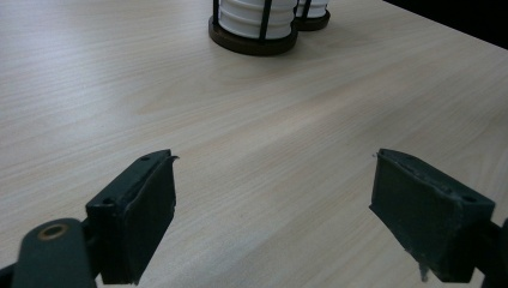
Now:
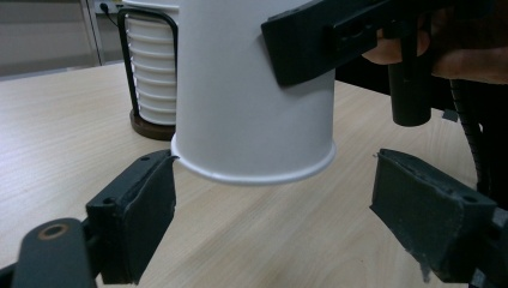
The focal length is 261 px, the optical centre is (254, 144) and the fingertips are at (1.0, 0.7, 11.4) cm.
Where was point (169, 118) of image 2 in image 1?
[253, 30]
